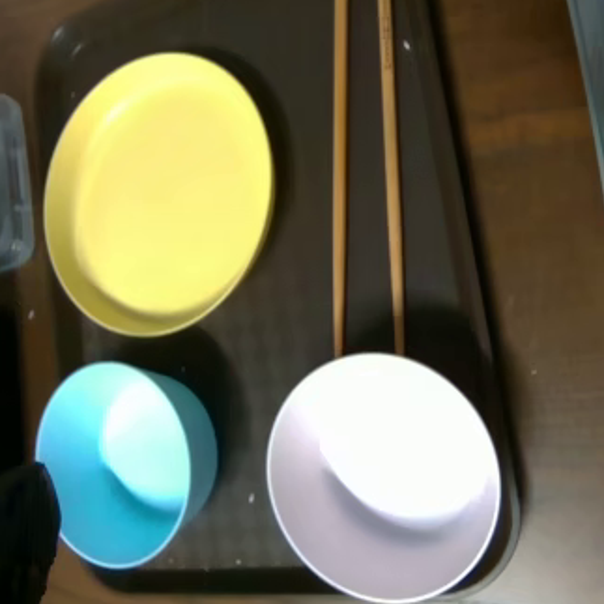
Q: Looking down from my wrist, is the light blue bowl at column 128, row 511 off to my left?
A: Yes
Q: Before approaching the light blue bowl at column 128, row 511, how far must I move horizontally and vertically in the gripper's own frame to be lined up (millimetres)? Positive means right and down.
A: (-143, 225)
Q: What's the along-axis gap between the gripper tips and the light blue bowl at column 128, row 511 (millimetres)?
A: 228
